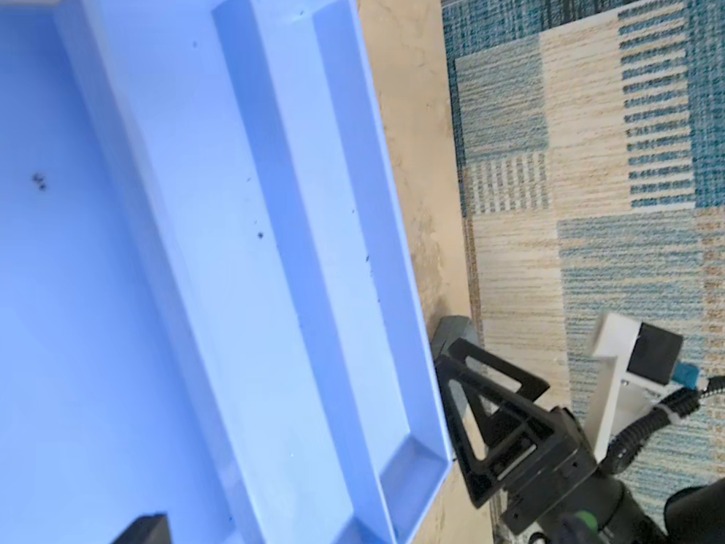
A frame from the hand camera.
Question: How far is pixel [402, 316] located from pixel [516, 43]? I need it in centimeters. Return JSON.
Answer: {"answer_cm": 48.7}

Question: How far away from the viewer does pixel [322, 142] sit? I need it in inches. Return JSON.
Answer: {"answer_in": 8.4}

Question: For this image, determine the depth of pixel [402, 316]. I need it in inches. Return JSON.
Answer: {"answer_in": 10.0}

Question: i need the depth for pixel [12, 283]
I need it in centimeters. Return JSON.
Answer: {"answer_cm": 14.1}

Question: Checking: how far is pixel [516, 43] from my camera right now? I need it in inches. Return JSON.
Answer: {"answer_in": 23.9}

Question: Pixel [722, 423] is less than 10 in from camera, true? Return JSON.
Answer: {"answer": false}

